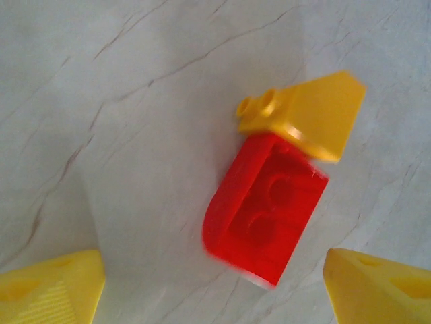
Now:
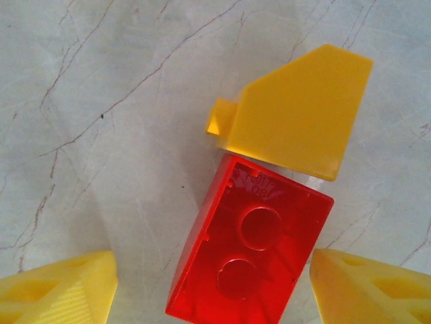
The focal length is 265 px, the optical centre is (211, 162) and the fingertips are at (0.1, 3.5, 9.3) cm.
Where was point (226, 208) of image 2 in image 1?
[262, 173]
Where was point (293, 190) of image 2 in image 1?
[304, 168]
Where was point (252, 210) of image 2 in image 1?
[277, 178]
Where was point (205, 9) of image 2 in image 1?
[245, 21]
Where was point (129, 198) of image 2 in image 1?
[161, 162]
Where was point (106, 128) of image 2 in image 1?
[152, 94]
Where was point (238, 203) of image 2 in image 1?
[270, 171]
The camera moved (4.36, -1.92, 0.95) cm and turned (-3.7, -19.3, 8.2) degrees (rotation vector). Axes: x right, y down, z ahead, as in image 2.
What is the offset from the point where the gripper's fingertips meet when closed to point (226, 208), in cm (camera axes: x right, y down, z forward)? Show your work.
Match in image 1: (262, 173)
Lens distortion: small
With the camera's turn undone = (262, 173) rotated by (3.7, 19.3, -8.2) degrees = (365, 141)
Shift in x = 365 - 226 = 139 px
Pixels from centre = 365 - 211 = 154 px
Depth = (focal length * move right - pixels from centre * move ahead) / shift = (265 * 4.36 - 154 * 0.95) / 139 = (1155.4 - 146.3) / 139 = 1009.1 / 139 = 7.3 cm
Right of the camera = (x - centre x) * depth / focal length = (226 - 211) * 7.3 / 265 = 0.4 cm
Down from the camera = (y - centre y) * depth / focal length = (208 - 162) * 7.3 / 265 = 1.3 cm
From the fingertips = (right, down, depth) - fingertips = (0.4, 1.3, 7.3) - (0.1, 3.5, 9.3) = (0.3, -2.2, -2.0) cm
Is that point where the fingertips would close? no
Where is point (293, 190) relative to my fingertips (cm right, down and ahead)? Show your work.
Match in image 1: (304, 168)
Lens distortion: small
With the camera's turn undone = (304, 168) rotated by (3.7, 19.3, -8.2) degrees = (421, 127)
Shift in x = 421 - 293 = 128 px
Pixels from centre = 421 - 211 = 210 px
Depth = (focal length * move right - pixels from centre * move ahead) / shift = (265 * 4.36 - 210 * 0.95) / 128 = (1155.4 - 199.5) / 128 = 955.9 / 128 = 7.5 cm
Right of the camera = (x - centre x) * depth / focal length = (293 - 211) * 7.5 / 265 = 2.3 cm
Down from the camera = (y - centre y) * depth / focal length = (190 - 162) * 7.5 / 265 = 0.8 cm
From the fingertips = (right, down, depth) - fingertips = (2.3, 0.8, 7.5) - (0.1, 3.5, 9.3) = (2.2, -2.7, -1.8) cm
Is that point where the fingertips would close? no
